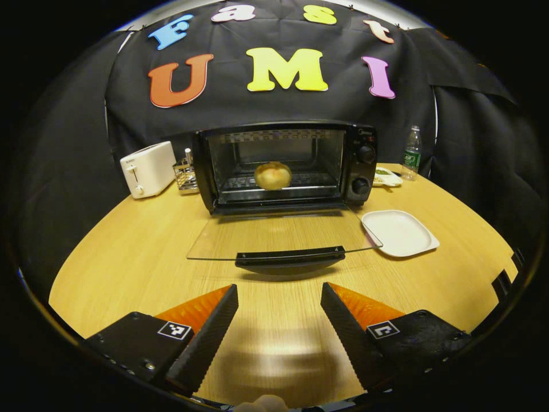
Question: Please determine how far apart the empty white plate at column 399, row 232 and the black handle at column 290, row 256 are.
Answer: Around 21.9 centimeters.

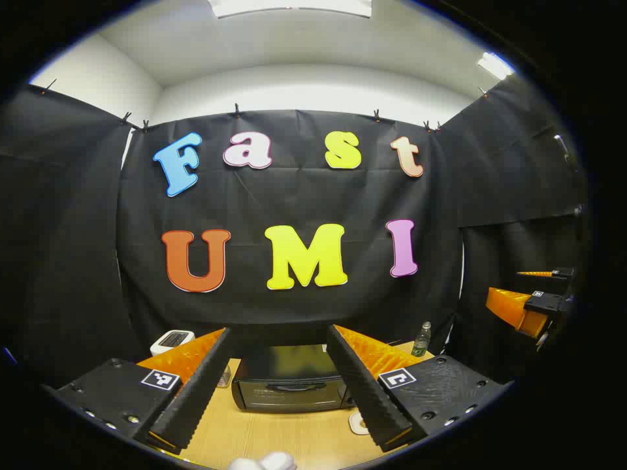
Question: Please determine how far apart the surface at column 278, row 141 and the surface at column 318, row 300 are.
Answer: Around 75.6 centimeters.

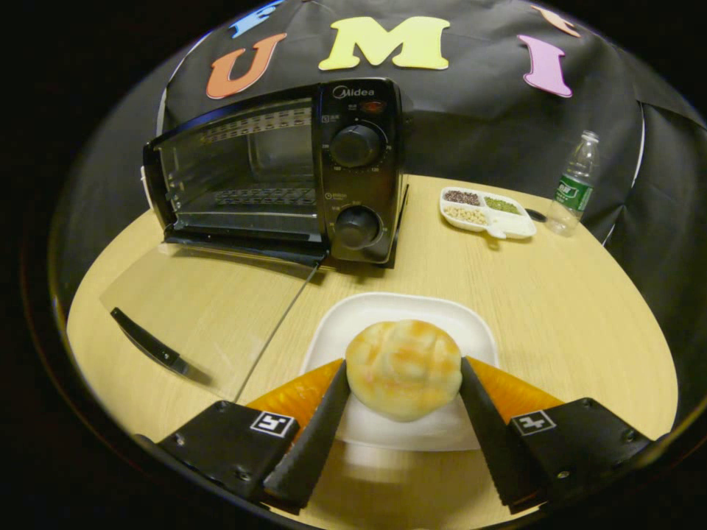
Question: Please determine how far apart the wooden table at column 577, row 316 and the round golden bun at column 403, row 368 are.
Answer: Around 22.4 centimeters.

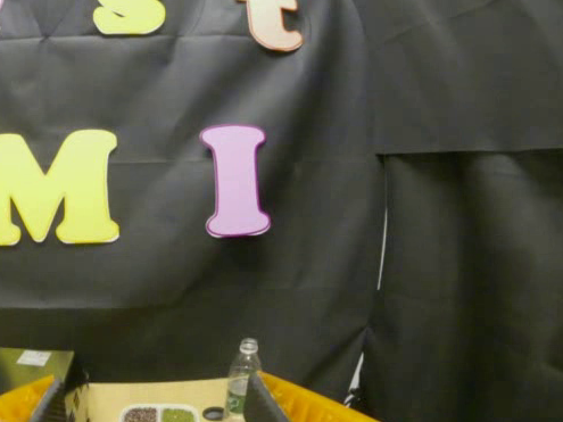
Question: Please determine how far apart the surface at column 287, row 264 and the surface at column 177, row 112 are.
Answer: Around 52.0 centimeters.

